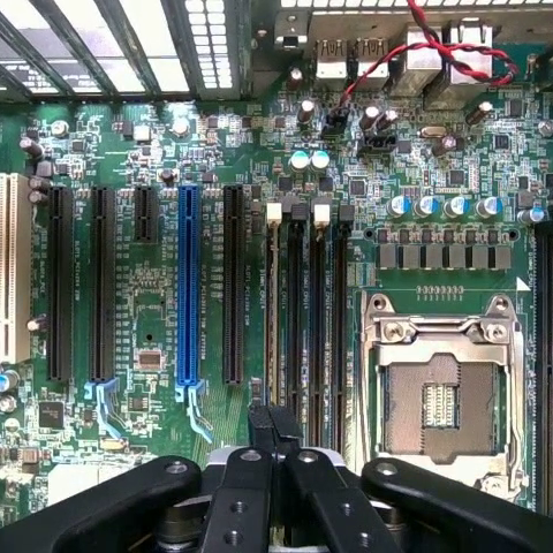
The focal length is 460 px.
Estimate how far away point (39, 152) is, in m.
0.216
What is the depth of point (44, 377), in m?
0.218
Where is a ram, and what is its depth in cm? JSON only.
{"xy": [273, 294], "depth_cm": 20.9}
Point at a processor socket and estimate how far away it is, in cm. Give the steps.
Position in the image: (439, 393)
Edge pixels: (362, 396), (522, 397)
Apparent size = √((522 - 362)² + (397 - 396)²) = 160 px
Real size ≈ 7.4 cm
Depth = focal length × real size / apparent size = 460 × 7.4 / 160 = 21.3 cm
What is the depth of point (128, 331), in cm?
21.6
